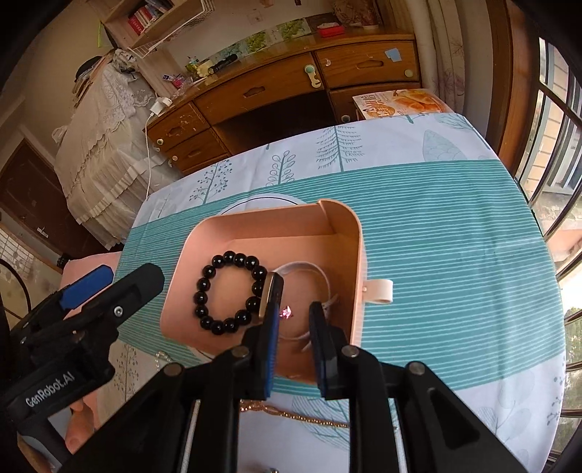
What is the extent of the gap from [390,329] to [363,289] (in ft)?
0.141

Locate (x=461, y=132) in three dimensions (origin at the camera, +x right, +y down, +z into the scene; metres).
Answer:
(0.234, -0.164, 0.207)

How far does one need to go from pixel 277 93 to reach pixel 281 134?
37.9 cm

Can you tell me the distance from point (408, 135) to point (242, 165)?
9.92 inches

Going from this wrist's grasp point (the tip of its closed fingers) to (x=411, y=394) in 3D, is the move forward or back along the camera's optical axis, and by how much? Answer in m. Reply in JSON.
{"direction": "back", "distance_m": 0.075}

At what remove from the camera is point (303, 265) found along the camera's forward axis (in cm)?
18.4

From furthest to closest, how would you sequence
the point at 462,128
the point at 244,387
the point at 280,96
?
1. the point at 280,96
2. the point at 462,128
3. the point at 244,387

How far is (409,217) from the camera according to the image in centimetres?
18.7

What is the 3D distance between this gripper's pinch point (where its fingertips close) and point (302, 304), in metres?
0.049

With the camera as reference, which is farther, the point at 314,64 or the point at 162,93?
the point at 162,93

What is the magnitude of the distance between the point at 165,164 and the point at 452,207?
4.252ft

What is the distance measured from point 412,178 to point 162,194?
462 millimetres

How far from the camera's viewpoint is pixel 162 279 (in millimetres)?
111

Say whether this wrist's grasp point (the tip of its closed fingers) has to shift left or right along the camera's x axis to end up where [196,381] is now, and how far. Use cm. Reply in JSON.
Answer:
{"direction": "left", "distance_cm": 3.6}

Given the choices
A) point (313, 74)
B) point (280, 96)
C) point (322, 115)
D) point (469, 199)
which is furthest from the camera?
point (322, 115)

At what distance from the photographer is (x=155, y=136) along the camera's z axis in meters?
0.809

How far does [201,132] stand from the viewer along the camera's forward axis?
0.821 meters

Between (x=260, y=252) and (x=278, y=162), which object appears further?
(x=278, y=162)

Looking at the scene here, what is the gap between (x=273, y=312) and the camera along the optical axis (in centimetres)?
11.0

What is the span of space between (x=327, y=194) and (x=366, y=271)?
0.101 meters

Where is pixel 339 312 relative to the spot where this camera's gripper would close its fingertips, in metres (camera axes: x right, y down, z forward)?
(0.036, 0.012, 0.038)

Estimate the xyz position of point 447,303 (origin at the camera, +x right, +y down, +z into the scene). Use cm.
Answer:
(12.3, 4.2, 14.1)

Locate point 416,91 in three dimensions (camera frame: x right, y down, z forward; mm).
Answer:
(357, -459, 441)

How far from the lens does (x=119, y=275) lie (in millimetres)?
340

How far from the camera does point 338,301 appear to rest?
0.553 ft

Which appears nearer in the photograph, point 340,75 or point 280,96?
point 340,75

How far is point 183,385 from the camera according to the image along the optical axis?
6.0 cm
